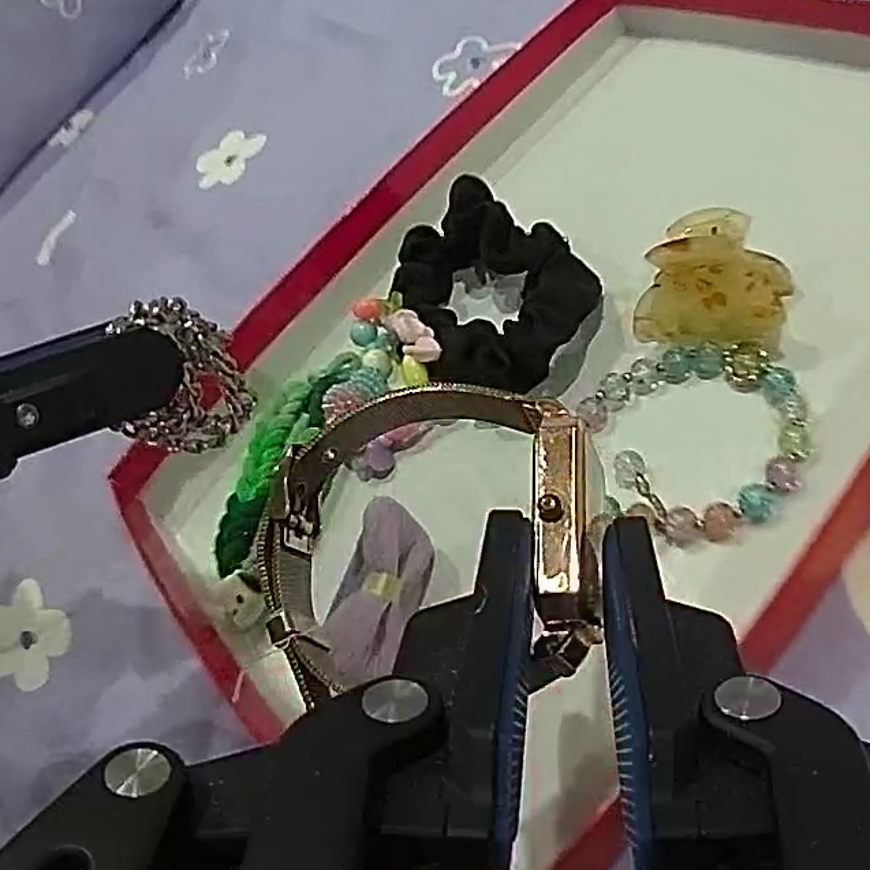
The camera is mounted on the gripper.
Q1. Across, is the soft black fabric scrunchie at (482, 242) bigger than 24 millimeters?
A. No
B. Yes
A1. B

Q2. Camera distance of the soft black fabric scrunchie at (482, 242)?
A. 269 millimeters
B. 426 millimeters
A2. A

